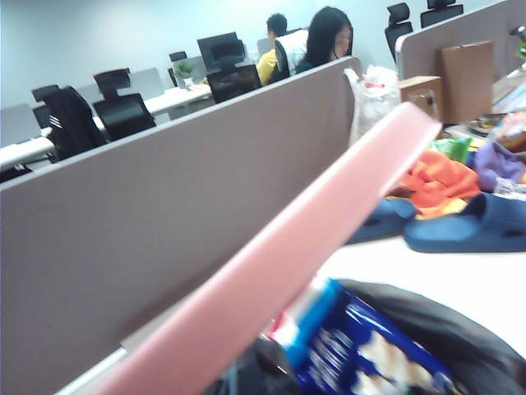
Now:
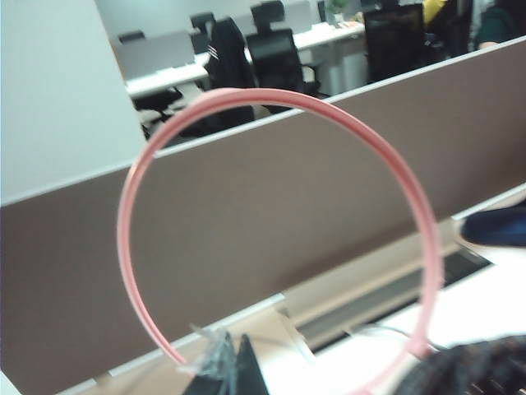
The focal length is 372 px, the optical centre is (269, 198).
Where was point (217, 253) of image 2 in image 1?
[32, 314]
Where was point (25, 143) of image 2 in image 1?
out of view
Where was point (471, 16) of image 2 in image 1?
[289, 70]
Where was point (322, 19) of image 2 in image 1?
[175, 84]
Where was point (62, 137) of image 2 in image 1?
out of view
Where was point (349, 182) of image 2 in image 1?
[171, 215]
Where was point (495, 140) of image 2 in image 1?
[297, 162]
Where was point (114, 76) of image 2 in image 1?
out of view
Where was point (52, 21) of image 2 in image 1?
out of view
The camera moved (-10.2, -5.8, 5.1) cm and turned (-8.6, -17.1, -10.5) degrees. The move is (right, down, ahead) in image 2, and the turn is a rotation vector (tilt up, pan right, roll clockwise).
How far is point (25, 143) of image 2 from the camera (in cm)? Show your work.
Same point in image 1: out of view, so can't triangulate
Estimated depth ≈ 166.5 cm
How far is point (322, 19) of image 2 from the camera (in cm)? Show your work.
Same point in image 1: (175, 84)
Lens distortion: small
Without the rotation = (175, 84) rotated by (8.6, 17.1, 10.5) degrees = (314, 17)
Disparity in x = 314 - 322 = -8 px, too small to triangulate
Estimated depth ≈ 470.1 cm
